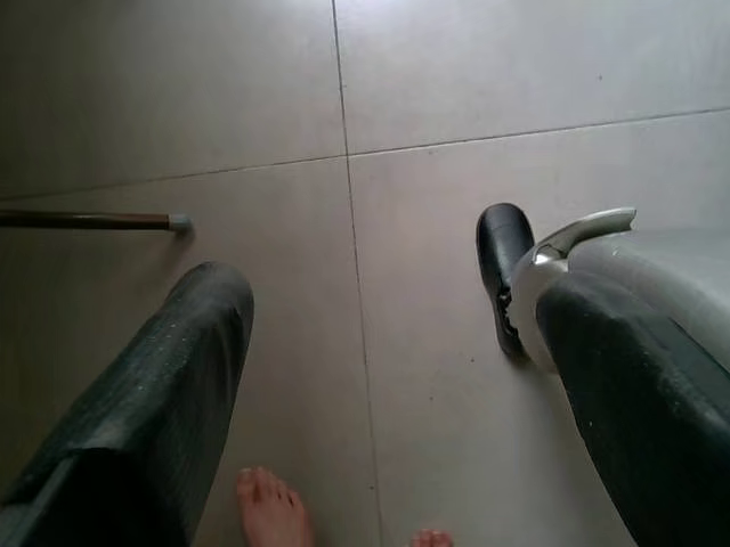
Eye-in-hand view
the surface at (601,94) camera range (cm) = 61
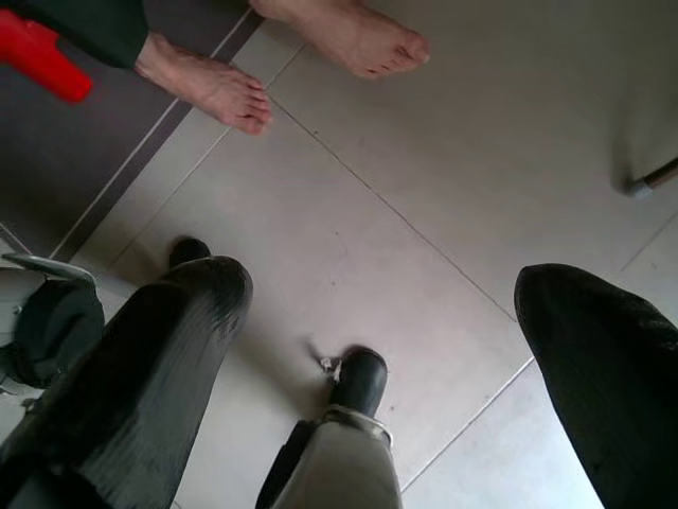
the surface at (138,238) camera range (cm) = 69
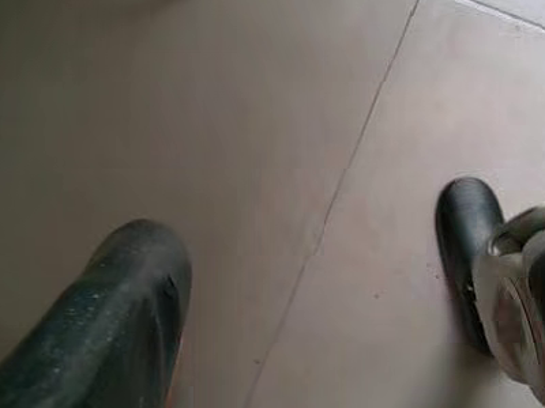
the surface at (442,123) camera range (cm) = 61
